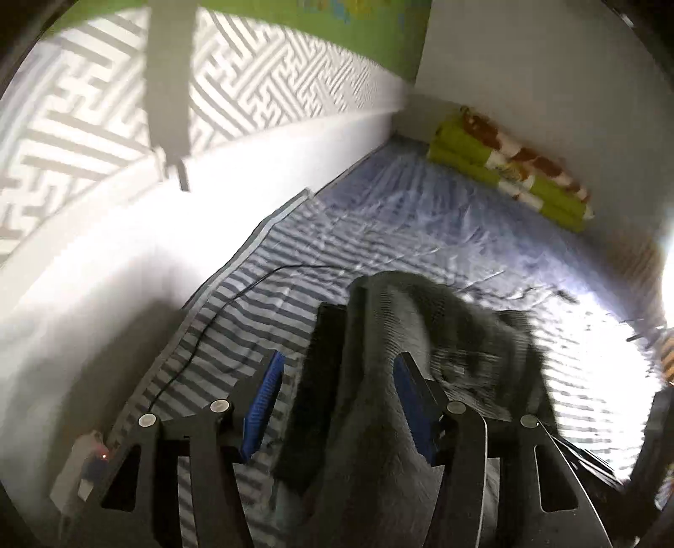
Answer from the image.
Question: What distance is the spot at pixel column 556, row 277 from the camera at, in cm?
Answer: 55.8

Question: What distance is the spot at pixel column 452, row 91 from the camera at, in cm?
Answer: 98.9

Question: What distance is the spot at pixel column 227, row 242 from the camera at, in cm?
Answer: 38.3

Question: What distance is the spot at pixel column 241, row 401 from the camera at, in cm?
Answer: 7.5

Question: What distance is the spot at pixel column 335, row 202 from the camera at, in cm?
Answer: 64.4

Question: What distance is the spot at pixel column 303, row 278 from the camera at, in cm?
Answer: 40.6

